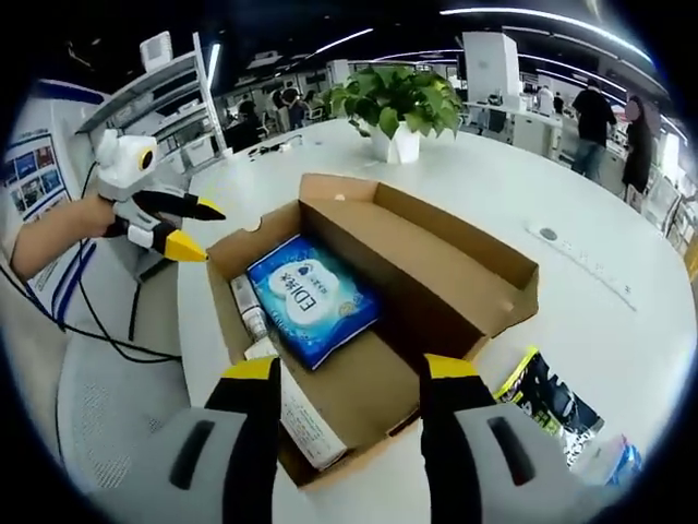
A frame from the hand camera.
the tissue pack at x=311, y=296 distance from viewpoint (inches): 10.1
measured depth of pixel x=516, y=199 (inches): 15.7
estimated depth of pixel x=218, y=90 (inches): 158.4
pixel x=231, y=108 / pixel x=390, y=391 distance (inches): 260.9
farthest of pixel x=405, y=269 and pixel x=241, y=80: pixel x=241, y=80
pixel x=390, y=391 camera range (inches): 7.4
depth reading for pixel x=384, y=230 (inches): 11.1
